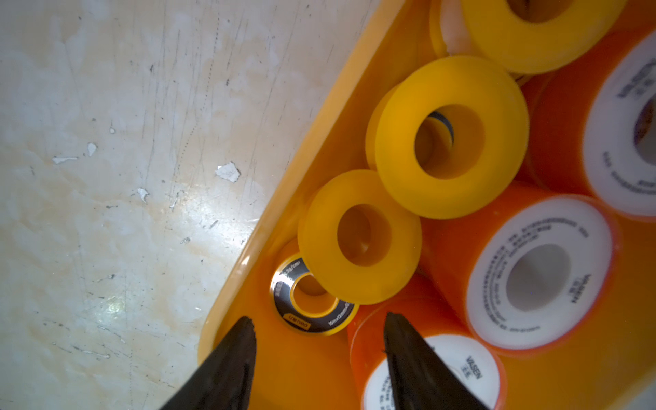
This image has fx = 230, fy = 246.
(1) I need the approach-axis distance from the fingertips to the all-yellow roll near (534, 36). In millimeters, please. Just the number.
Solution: 39
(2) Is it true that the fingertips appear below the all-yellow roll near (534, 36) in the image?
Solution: Yes.
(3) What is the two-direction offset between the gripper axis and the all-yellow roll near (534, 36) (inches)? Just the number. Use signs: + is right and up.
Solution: (3.1, 3.9)
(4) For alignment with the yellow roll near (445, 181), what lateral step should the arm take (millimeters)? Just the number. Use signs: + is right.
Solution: 52
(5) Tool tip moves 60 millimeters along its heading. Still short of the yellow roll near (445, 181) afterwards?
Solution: No.
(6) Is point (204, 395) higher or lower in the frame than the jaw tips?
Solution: Lower.
